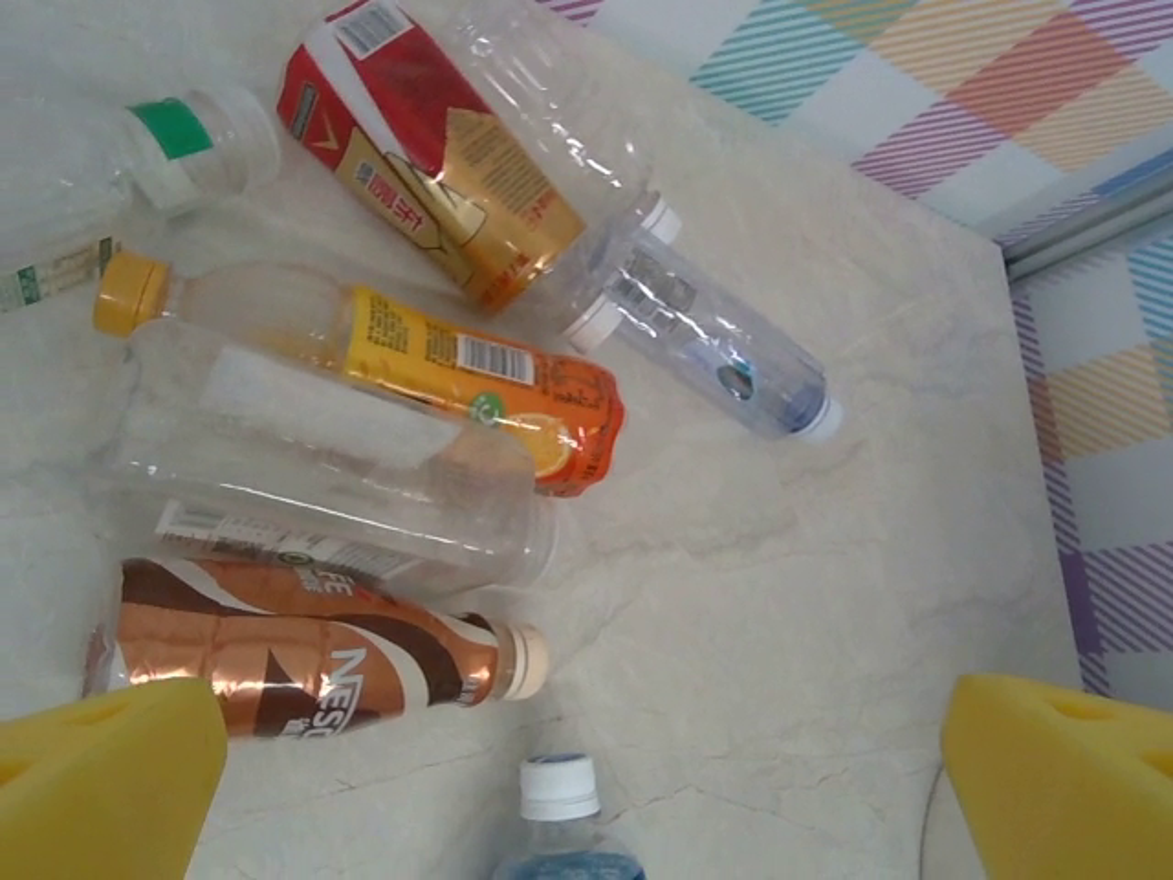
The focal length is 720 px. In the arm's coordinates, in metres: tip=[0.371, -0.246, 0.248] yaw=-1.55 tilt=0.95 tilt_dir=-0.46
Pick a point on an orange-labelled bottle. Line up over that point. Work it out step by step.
Orange-labelled bottle: at (422, 367)
Where the gripper would land: (289, 713)
Error right in the picture: about 0.032 m
Error up in the picture: about 0.124 m
Picture right, in the arm's axes = (cos(yaw), sin(yaw)) = (cos(-1.55), sin(-1.55)) = (0.021, -1.000)
Picture up, in the arm's axes = (-sin(yaw), cos(yaw)) = (1.000, 0.021)
Move = error right * picture right + error up * picture up = 0.032 * (0.021, -1.000) + 0.124 * (1.000, 0.021) = (0.125, -0.029) m
New position = tip + move = (0.371, -0.246) + (0.125, -0.029) = (0.496, -0.275) m
Distance to move = sqrt(0.125^2 + (-0.029)^2) = 0.128 m
Lined up to begin with (within 0.02 m)? 0.128 >= 0.02, so no
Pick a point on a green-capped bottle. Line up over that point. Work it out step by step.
Green-capped bottle: at (131, 164)
Where the gripper would land: (289, 713)
Error right in the picture: about -0.076 m
Error up in the picture: about 0.182 m
Picture right, in the arm's axes = (cos(yaw), sin(yaw)) = (cos(-1.55), sin(-1.55)) = (0.021, -1.000)
Picture up, in the arm's axes = (-sin(yaw), cos(yaw)) = (1.000, 0.021)
Move = error right * picture right + error up * picture up = -0.076 * (0.021, -1.000) + 0.182 * (1.000, 0.021) = (0.180, 0.080) m
New position = tip + move = (0.371, -0.246) + (0.180, 0.080) = (0.551, -0.166) m
Distance to move = sqrt(0.180^2 + 0.080^2) = 0.197 m
Lined up to begin with (within 0.02 m)? 0.197 >= 0.02, so no
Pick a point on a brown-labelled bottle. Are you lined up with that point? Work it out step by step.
Brown-labelled bottle: at (294, 670)
Where the gripper would land: (289, 713)
Error right in the picture: about -0.001 m
Error up in the picture: about 0.012 m
Picture right, in the arm's axes = (cos(yaw), sin(yaw)) = (cos(-1.55), sin(-1.55)) = (0.021, -1.000)
Picture up, in the arm's axes = (-sin(yaw), cos(yaw)) = (1.000, 0.021)
Move = error right * picture right + error up * picture up = -0.001 * (0.021, -1.000) + 0.012 * (1.000, 0.021) = (0.012, 0.001) m
New position = tip + move = (0.371, -0.246) + (0.012, 0.001) = (0.383, -0.245) m
Distance to move = sqrt(0.012^2 + 0.001^2) = 0.012 m
Lined up (within 0.02 m)? 0.012 < 0.02, so yes
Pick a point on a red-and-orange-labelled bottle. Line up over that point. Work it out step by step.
Red-and-orange-labelled bottle: at (433, 156)
Where the gripper would land: (289, 713)
Error right in the picture: about 0.029 m
Error up in the picture: about 0.221 m
Picture right, in the arm's axes = (cos(yaw), sin(yaw)) = (cos(-1.55), sin(-1.55)) = (0.021, -1.000)
Picture up, in the arm's axes = (-sin(yaw), cos(yaw)) = (1.000, 0.021)
Move = error right * picture right + error up * picture up = 0.029 * (0.021, -1.000) + 0.221 * (1.000, 0.021) = (0.222, -0.024) m
New position = tip + move = (0.371, -0.246) + (0.222, -0.024) = (0.593, -0.270) m
Distance to move = sqrt(0.222^2 + (-0.024)^2) = 0.223 m
Lined up to begin with (within 0.02 m)? 0.223 >= 0.02, so no
